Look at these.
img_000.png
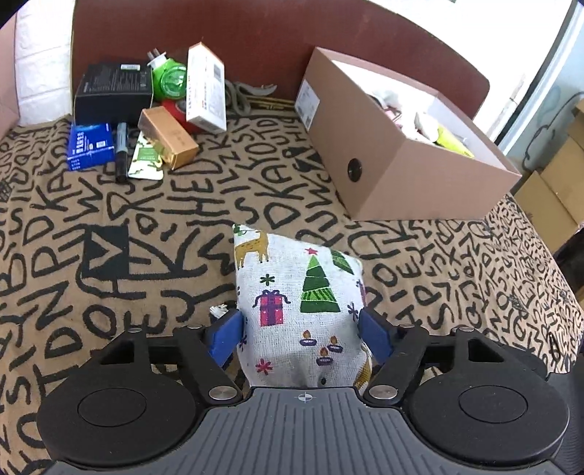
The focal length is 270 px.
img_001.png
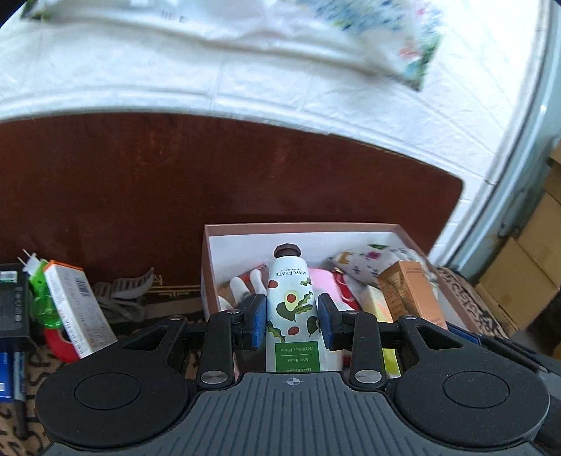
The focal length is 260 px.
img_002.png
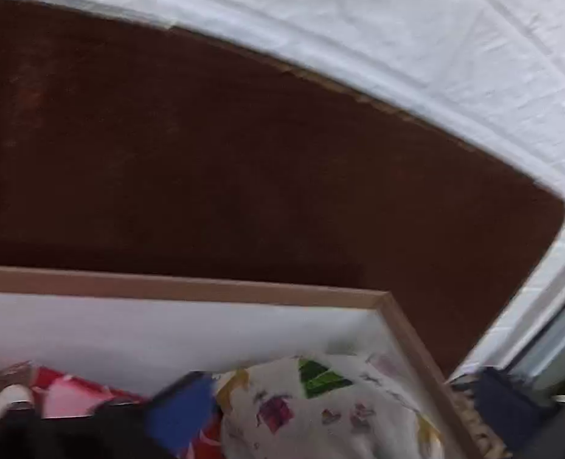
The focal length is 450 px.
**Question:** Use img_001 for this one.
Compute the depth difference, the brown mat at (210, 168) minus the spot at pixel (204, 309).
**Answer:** -58 mm.

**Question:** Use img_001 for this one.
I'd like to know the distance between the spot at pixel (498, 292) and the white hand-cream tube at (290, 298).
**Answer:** 1279 mm.

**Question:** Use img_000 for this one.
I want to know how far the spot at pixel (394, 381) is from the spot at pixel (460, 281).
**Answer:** 290 mm.

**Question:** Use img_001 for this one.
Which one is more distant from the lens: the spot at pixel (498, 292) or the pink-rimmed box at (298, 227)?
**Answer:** The spot at pixel (498, 292).

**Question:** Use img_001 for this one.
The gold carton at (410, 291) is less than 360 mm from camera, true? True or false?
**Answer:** True.

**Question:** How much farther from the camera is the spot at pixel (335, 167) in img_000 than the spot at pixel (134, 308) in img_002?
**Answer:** 105 mm.

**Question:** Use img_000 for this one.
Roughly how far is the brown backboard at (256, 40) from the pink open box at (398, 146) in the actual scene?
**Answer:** 282 mm.

